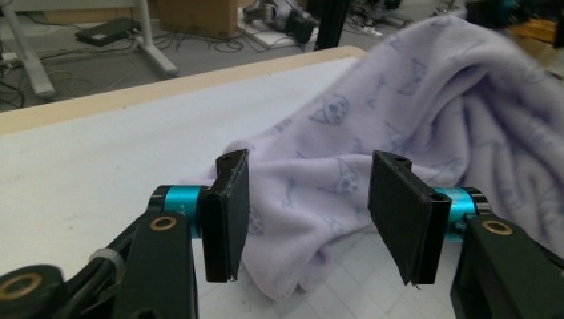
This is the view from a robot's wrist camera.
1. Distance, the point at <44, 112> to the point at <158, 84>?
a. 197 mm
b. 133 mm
b. 133 mm
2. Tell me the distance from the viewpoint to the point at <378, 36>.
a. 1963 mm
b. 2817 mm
b. 2817 mm
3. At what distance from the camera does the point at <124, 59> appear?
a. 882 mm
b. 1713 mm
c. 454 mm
b. 1713 mm
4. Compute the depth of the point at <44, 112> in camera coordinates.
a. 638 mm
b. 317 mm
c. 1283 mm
b. 317 mm
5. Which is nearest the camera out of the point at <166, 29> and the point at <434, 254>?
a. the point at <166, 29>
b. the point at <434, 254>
b. the point at <434, 254>
